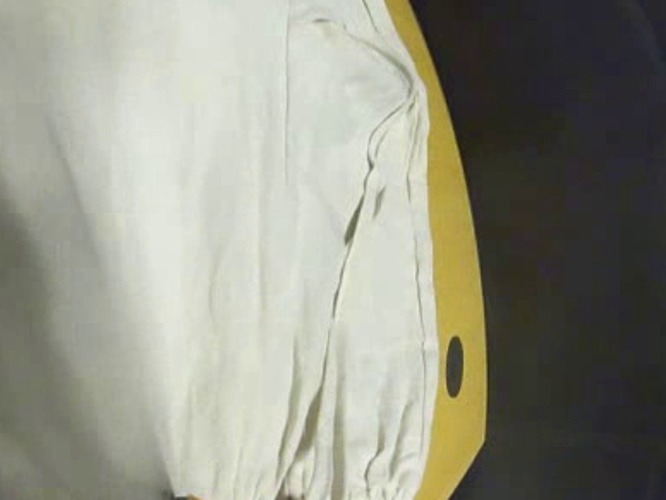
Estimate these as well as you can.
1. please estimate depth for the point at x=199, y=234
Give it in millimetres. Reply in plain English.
Looks like 170 mm.
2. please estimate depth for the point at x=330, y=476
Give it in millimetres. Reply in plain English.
Looks like 223 mm.
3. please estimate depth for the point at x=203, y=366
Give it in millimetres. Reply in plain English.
Looks like 164 mm.
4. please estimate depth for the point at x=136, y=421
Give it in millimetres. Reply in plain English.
Looks like 135 mm.
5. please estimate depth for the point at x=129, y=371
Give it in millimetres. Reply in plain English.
Looks like 137 mm.
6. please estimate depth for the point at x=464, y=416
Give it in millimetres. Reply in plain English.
Looks like 492 mm.
